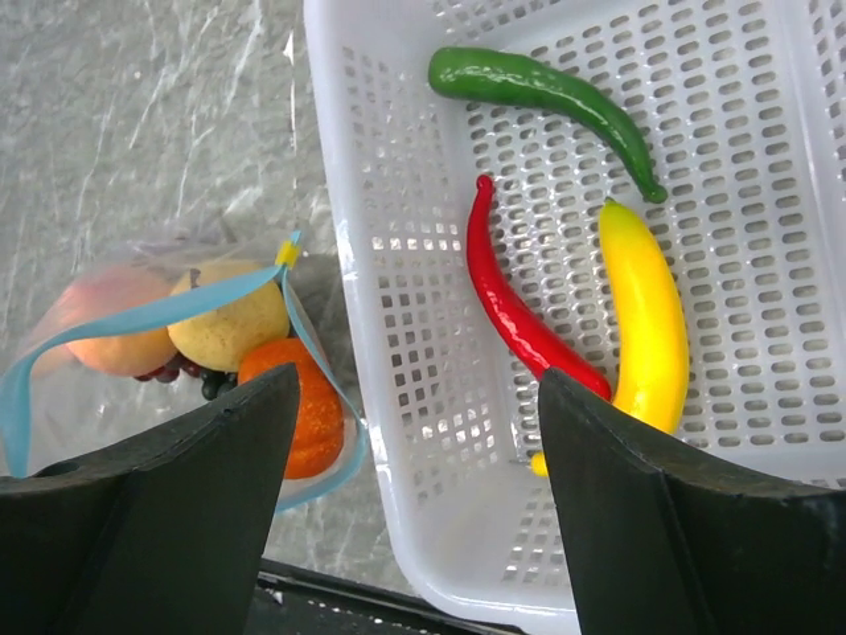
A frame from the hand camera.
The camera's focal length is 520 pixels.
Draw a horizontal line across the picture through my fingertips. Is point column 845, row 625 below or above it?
below
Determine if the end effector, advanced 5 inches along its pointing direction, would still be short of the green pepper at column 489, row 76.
yes
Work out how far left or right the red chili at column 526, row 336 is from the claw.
right: 2.3 inches
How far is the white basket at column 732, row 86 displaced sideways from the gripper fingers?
right: 6.5 inches
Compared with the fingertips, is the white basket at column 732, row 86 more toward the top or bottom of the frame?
top
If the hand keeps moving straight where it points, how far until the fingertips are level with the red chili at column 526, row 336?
4.0 inches
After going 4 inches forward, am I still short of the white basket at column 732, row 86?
yes
